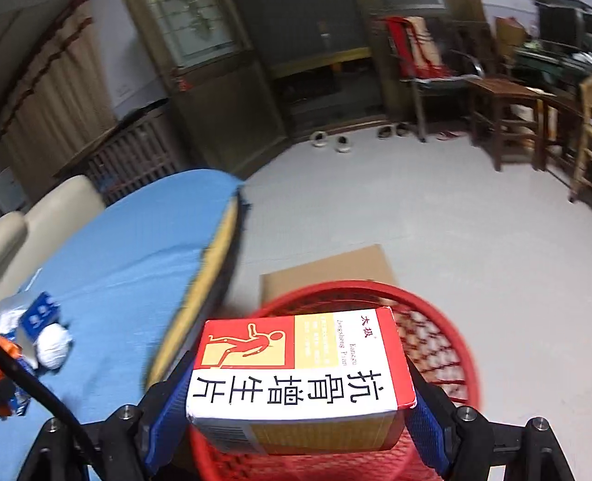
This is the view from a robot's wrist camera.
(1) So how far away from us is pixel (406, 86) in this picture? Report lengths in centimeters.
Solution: 206.6 cm
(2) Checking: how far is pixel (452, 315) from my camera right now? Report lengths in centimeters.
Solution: 80.8 cm
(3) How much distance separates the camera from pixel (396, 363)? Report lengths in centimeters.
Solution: 8.9 cm
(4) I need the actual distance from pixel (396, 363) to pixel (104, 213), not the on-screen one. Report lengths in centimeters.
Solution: 87.2 cm
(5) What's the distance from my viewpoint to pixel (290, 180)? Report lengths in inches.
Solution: 77.1 in
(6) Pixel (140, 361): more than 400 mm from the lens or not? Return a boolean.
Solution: false
